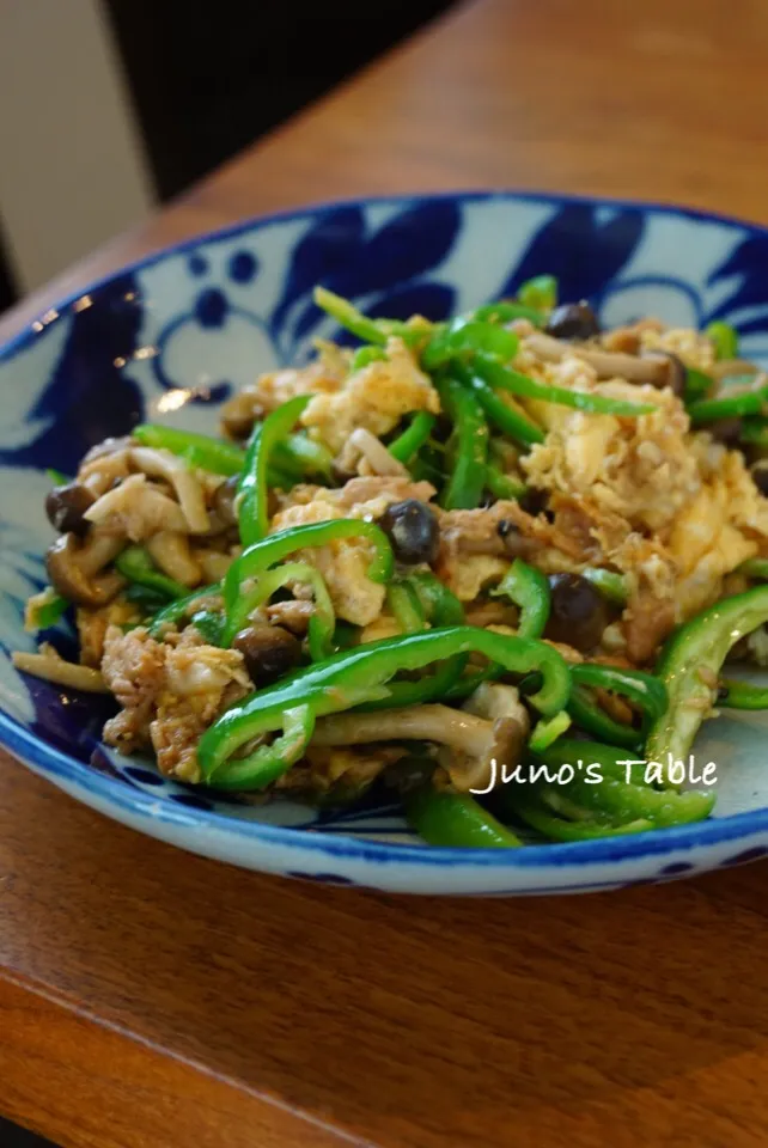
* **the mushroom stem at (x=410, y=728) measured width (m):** 0.006
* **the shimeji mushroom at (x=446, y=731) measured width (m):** 0.014
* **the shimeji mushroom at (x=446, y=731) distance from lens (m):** 0.321
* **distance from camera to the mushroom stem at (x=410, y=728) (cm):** 32.2
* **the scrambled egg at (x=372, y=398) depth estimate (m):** 0.367
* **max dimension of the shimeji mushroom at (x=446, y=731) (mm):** 39
